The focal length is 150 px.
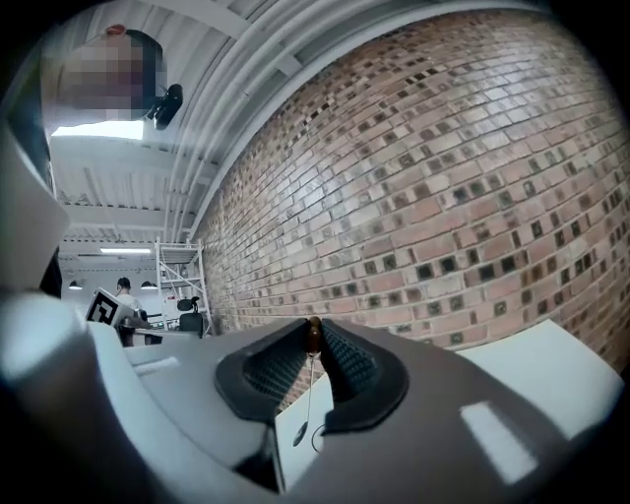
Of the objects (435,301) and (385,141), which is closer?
(435,301)

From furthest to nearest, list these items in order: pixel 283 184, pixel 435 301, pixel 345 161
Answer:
pixel 283 184 → pixel 345 161 → pixel 435 301

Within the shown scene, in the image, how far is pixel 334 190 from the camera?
590mm

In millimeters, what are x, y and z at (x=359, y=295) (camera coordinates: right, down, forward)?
(160, 174, 524)

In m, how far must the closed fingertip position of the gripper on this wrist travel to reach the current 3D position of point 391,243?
0.442

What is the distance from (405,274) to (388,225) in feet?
0.550

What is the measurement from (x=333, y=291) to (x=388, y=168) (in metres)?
0.513

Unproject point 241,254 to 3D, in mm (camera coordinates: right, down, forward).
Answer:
(-566, 42, 1051)

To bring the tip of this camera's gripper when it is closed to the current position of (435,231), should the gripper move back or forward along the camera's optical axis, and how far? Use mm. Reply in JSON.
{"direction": "forward", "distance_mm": 271}

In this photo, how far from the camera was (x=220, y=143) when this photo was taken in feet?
4.388

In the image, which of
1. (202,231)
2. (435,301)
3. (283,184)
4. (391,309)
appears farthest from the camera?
(202,231)

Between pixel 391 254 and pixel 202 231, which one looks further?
pixel 202 231

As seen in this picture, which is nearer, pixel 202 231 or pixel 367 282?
pixel 367 282

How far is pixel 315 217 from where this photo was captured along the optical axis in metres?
0.645

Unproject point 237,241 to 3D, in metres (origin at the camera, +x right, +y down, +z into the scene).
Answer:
(-0.626, -0.057, 1.097)

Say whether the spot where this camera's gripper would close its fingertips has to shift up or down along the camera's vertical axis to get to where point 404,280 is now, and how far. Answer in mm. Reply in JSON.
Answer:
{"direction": "down", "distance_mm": 48}

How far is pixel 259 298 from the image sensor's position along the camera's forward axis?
909mm

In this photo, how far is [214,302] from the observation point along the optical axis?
1543 mm

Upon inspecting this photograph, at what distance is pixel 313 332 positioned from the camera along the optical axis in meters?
0.100

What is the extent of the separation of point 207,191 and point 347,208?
2.206 m

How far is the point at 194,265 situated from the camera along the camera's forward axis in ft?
7.329

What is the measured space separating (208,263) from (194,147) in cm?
142.8

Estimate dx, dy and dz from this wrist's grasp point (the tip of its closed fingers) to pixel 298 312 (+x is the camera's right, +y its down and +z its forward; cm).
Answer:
(-8.2, 26.5, 59.7)

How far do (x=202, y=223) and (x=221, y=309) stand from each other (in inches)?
52.67

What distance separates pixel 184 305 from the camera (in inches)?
45.35

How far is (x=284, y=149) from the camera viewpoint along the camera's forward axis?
780 mm

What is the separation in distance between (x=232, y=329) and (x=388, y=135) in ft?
5.873
